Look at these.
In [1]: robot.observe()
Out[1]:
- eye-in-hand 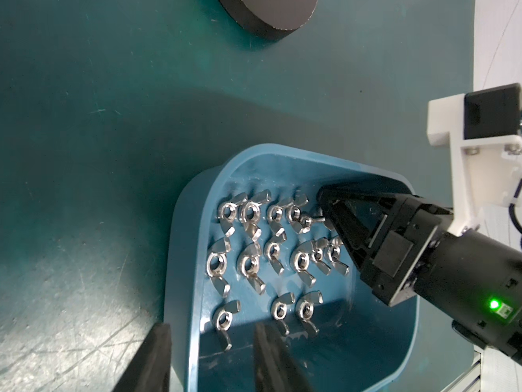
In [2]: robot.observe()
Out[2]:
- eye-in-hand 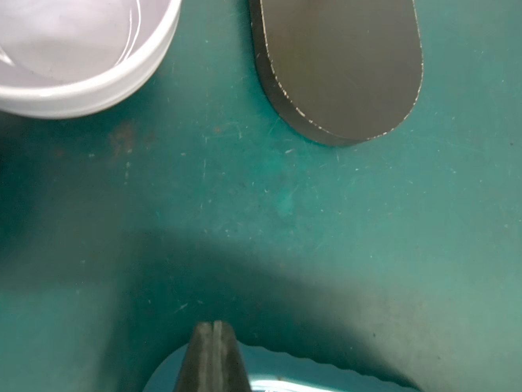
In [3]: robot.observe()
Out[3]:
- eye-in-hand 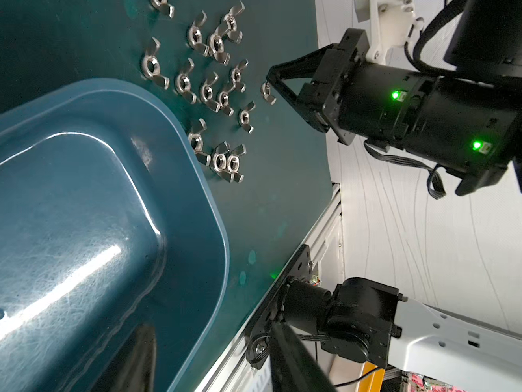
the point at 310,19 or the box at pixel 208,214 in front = box at pixel 208,214
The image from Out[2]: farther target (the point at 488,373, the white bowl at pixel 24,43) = point at 488,373
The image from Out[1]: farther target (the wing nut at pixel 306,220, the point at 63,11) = wing nut at pixel 306,220
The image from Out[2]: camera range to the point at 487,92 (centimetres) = 26.1
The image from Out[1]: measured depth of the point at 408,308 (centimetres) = 28.7
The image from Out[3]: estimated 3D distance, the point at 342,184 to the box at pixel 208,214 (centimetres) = 49.3
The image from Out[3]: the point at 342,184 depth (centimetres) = 62.6
